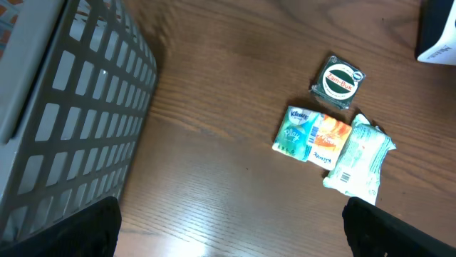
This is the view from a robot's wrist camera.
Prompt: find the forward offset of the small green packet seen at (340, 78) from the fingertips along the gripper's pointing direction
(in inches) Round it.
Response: 11in

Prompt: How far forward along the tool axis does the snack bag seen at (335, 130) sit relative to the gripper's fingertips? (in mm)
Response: 243mm

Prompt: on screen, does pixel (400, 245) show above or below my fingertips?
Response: below

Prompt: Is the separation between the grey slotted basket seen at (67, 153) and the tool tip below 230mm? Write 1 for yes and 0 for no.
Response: 1

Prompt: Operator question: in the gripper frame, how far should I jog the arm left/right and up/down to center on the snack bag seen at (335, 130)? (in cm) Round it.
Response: 16cm to the right, then 9cm down

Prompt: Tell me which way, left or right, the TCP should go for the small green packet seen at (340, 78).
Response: right

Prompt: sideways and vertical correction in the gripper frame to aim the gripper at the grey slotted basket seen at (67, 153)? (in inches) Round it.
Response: 5in to the left, then 1in down

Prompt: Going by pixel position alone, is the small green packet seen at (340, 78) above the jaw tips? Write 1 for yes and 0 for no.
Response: 1

